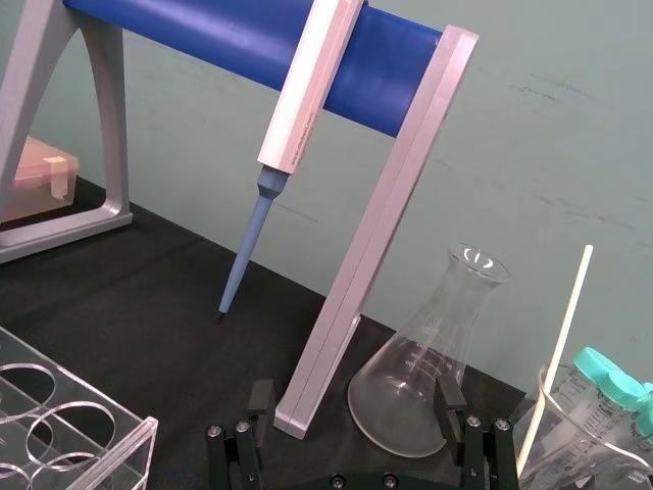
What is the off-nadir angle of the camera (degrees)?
66
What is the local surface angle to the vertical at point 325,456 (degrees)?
90
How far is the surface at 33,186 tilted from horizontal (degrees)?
86
